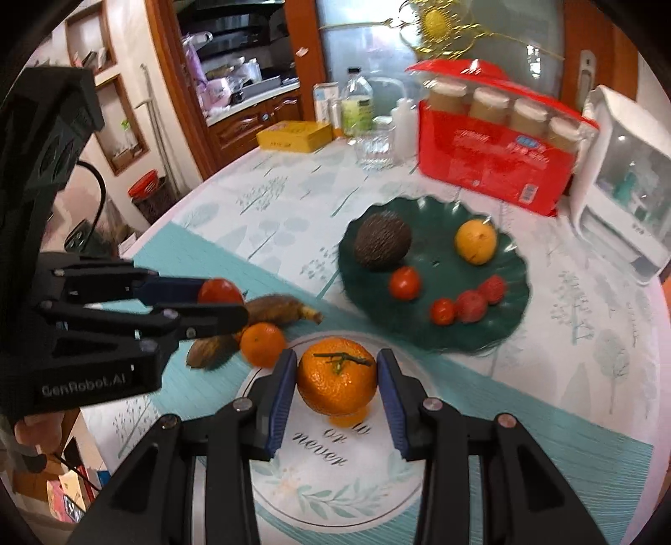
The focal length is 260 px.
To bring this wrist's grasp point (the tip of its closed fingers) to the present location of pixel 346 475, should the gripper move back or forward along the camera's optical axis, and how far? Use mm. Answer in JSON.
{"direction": "forward", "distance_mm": 52}

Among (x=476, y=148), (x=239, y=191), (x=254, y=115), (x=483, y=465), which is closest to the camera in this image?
(x=483, y=465)

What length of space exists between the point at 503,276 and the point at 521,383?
0.135m

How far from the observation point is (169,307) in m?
0.101

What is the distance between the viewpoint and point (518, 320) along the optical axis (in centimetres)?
21.9

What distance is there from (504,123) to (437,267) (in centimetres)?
26.7

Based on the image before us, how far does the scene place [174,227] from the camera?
43.6cm

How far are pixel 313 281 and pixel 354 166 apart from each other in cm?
30.0

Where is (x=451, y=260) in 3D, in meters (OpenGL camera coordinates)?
(0.145, 0.035, -0.300)

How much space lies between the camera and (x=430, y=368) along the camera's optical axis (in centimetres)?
23.2

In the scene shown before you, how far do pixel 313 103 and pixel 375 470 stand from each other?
2.633 feet

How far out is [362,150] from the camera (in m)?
0.442

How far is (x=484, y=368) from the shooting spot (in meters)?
0.223

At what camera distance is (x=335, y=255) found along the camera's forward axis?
1.099 ft

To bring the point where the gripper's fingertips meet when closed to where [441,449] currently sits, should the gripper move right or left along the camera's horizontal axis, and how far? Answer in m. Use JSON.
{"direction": "right", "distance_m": 0.028}

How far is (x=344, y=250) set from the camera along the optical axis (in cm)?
30.2

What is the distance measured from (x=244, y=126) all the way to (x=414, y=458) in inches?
65.98

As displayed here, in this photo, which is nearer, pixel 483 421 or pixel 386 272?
pixel 483 421

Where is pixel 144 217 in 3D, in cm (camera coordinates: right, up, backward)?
(-110.9, 40.9, -112.9)

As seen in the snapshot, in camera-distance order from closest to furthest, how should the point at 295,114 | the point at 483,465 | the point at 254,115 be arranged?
the point at 483,465, the point at 254,115, the point at 295,114

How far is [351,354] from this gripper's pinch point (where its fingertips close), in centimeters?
1.6

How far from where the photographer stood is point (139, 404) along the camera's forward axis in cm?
22.7

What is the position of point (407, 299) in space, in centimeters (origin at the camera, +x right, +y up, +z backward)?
(7.5, -1.2, -26.5)

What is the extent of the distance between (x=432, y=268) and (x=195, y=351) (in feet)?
0.944

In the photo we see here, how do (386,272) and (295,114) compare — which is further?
(295,114)

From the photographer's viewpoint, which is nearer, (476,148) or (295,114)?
(476,148)

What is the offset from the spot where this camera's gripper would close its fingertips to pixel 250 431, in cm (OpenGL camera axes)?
(-2.9, -1.0, 5.9)
